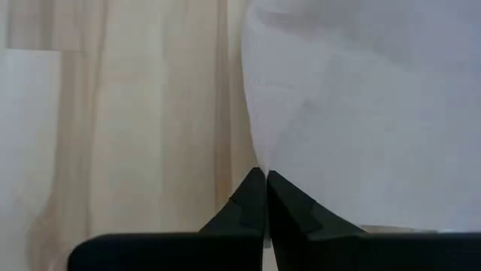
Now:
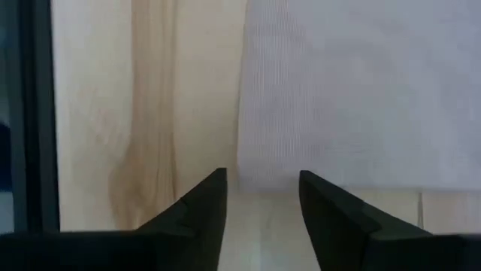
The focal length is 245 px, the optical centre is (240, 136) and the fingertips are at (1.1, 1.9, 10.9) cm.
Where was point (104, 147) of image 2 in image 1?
[26, 204]
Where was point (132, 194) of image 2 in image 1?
[48, 247]
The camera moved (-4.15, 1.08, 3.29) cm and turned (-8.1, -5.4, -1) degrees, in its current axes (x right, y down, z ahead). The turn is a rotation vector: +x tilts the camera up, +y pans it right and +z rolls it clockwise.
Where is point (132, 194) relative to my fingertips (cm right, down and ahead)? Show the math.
Match in image 1: (48, 247)
Lens distortion: small
Corrected for the turn = (48, 247) rotated by (8.1, 5.4, 1) degrees = (89, 199)
Disparity in x = 89 − 132 = -43 px
Pixels from centre = 89 − 240 = -151 px
Depth = (focal length × move right − pixels from centre × move ahead) / disparity = (245 × (-4.15) − (-151) × 3.29) / (-43) = (-1016.75 − (-496.79)) / (-43) = -519.96 / (-43) = 12.1 cm
Right of the camera = (x − centre x) × depth / focal length = (132 − 240) × 12.1 / 245 = -5.3 cm
Down from the camera = (y − centre y) × depth / focal length = (194 − 136) × 12.1 / 245 = 2.9 cm
From the fingertips = (right, down, depth) − fingertips = (-5.3, 2.9, 12.1) − (1.1, 1.9, 10.9) = (-6.4, 1.0, 1.2) cm
Between the fingers? no
